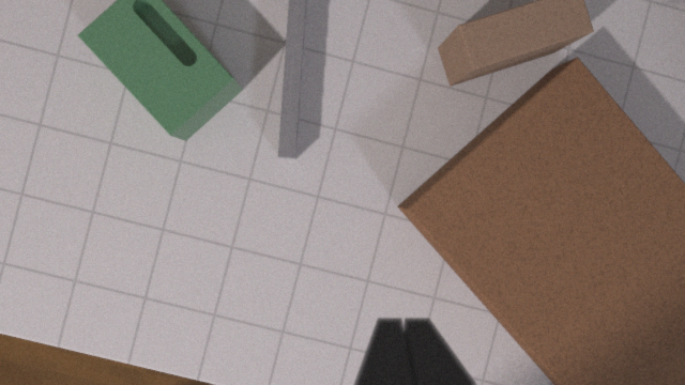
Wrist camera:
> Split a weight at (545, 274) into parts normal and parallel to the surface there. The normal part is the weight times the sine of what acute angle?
approx. 90°
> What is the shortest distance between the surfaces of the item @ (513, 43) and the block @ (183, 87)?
approx. 4.3 inches
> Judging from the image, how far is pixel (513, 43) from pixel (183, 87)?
approx. 6.3 inches
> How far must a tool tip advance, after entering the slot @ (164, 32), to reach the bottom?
approx. 0.4 inches
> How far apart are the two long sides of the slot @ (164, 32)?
approx. 0.3 inches
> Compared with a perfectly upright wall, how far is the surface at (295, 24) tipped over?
approx. 90°
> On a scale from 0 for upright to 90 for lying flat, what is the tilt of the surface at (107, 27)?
approx. 90°
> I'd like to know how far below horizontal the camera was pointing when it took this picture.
approx. 87°
